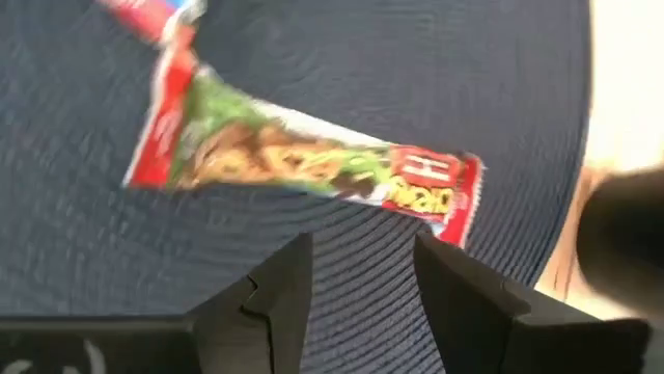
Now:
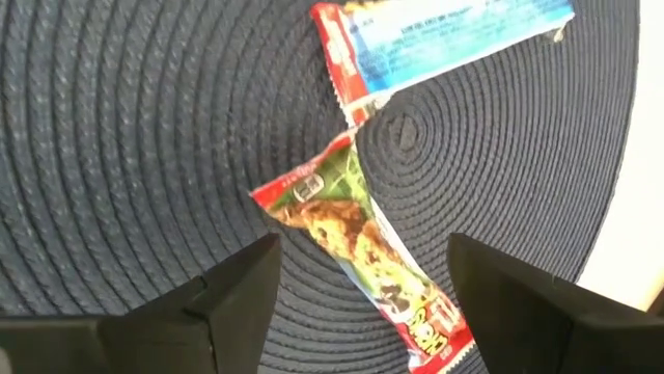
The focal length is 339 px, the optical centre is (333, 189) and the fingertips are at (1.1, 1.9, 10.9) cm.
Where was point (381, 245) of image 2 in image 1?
[294, 144]
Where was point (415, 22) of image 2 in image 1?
out of view
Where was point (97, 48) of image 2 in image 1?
out of view
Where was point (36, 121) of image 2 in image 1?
out of view
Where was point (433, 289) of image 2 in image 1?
[394, 151]
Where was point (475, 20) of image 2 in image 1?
out of view
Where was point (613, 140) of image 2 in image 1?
out of view
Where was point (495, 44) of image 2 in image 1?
out of view
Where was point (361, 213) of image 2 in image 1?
[250, 127]
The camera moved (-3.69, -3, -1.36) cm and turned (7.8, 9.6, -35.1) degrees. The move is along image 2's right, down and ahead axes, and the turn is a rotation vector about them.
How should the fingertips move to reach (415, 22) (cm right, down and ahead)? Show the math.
In image 1: out of view, so can't triangulate
Estimated depth: about 11.8 cm
Right of the camera = (x - centre x) * depth / focal length = (415 - 333) * 11.8 / 339 = 2.9 cm
Down from the camera = (y - centre y) * depth / focal length = (22 - 189) * 11.8 / 339 = -5.8 cm
Offset = (right, down, depth) - fingertips = (2.9, -5.8, 11.8) - (1.1, 1.9, 10.9) = (1.8, -7.7, 0.9) cm
Would closing now pinch that exact spot? no
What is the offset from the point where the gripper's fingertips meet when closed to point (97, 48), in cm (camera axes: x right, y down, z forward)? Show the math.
In image 1: out of view, so can't triangulate
Estimated depth: about 9.2 cm
Right of the camera = (x - centre x) * depth / focal length = (97 - 333) * 9.2 / 339 = -6.4 cm
Down from the camera = (y - centre y) * depth / focal length = (48 - 189) * 9.2 / 339 = -3.8 cm
Offset = (right, down, depth) - fingertips = (-6.4, -3.8, 9.2) - (1.1, 1.9, 10.9) = (-7.5, -5.7, -1.7) cm
Would closing now pinch that exact spot? no
